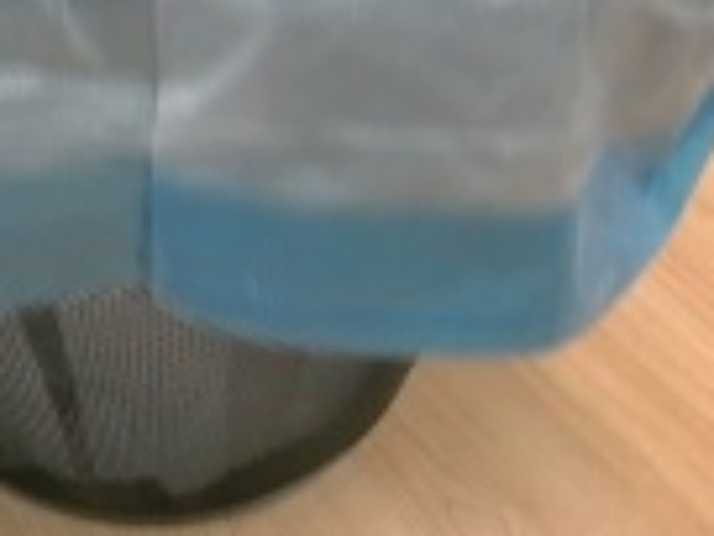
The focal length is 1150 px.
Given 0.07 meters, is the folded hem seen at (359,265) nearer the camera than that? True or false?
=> false
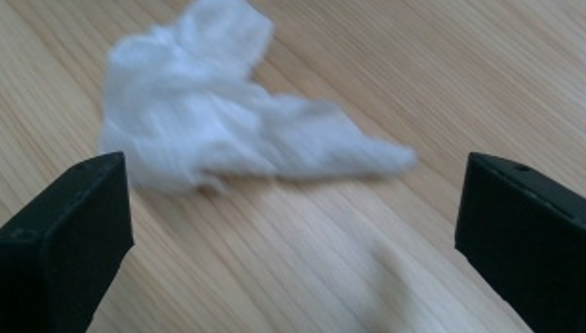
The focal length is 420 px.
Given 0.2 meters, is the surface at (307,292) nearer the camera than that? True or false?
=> true
